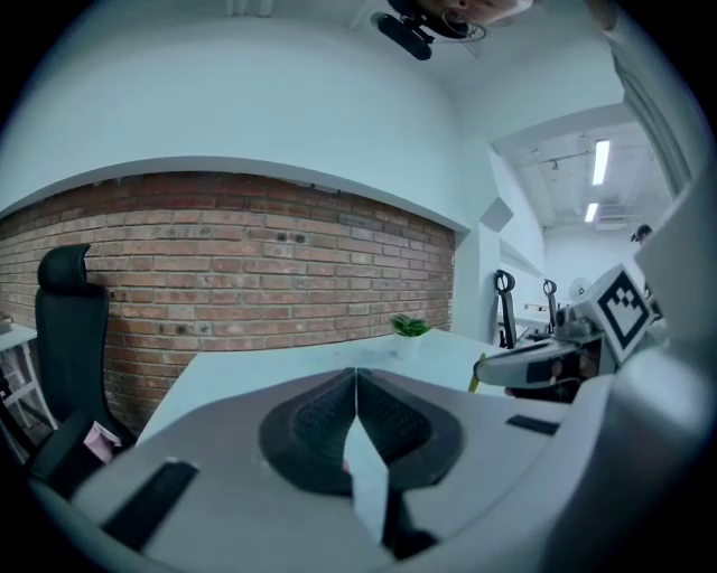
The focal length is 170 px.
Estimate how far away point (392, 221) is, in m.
0.84
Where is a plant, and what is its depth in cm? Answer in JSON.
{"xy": [404, 325], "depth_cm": 58.7}
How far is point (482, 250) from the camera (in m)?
0.98
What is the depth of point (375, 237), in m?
0.79
